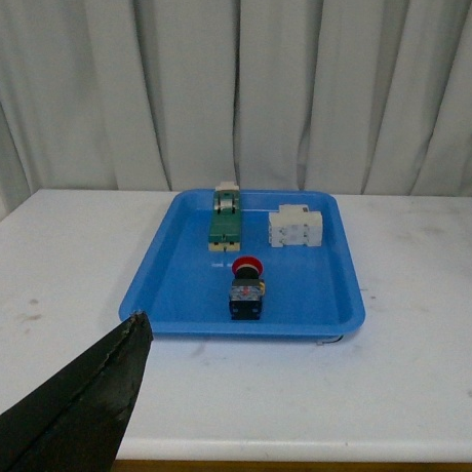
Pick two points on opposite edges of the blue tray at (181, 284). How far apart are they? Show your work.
Real size ~ 25.8 cm
Edge pixels: (143, 260), (352, 266)
Apparent size = sqrt((352 - 143)**2 + (266 - 260)**2) = 209 px
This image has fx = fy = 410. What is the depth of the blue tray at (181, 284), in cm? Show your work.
Distance = focal length * real size / apparent size = 410 * 25.8 / 209 = 50.6 cm
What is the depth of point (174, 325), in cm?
41.5
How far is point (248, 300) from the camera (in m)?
0.447
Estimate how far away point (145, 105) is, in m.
0.633
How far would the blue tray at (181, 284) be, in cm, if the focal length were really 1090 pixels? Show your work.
Distance = focal length * real size / apparent size = 1090 * 25.8 / 209 = 134.6 cm
